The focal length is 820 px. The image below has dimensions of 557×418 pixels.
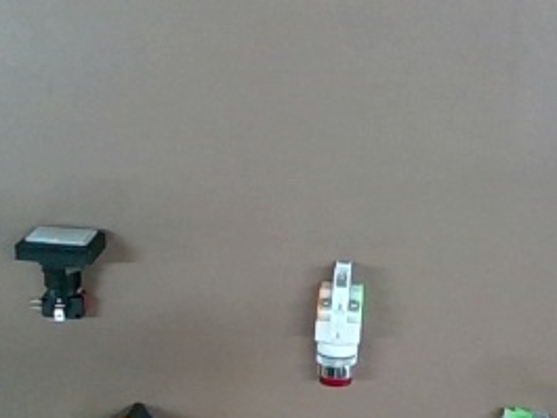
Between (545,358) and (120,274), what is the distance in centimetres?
30.8

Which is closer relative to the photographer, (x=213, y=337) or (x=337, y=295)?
(x=337, y=295)

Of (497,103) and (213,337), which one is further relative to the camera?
(213,337)

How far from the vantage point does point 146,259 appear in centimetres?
59.2

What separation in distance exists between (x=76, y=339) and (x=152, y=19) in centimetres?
23.1

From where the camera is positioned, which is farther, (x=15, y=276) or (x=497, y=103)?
(x=15, y=276)

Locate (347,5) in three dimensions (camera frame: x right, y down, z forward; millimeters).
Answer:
(48, -139, 550)

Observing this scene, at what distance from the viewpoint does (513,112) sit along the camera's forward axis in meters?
0.548

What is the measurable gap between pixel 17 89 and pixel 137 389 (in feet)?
0.743

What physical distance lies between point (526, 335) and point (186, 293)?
245mm

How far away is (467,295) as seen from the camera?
57.1cm

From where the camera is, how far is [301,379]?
593mm

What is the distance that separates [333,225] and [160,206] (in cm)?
12.1

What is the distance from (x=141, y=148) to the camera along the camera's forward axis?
0.580 meters

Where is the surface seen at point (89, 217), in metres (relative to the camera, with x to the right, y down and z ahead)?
(-0.129, 0.005, 0.592)

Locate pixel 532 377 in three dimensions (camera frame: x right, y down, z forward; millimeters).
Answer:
(184, 122, 575)

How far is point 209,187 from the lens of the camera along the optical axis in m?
0.580

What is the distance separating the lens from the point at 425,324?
0.578 meters

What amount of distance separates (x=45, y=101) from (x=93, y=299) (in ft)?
0.464

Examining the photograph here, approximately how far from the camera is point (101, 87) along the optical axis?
57.7 cm

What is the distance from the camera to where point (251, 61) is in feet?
1.846
